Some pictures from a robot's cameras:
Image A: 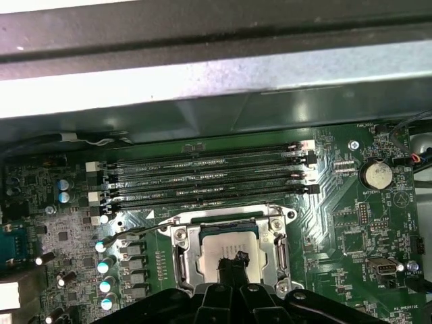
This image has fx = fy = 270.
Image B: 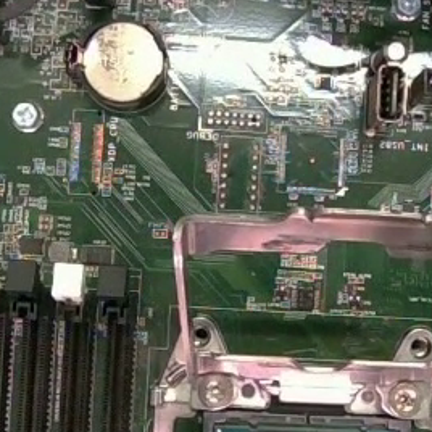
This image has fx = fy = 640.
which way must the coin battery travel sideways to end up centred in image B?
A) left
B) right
B
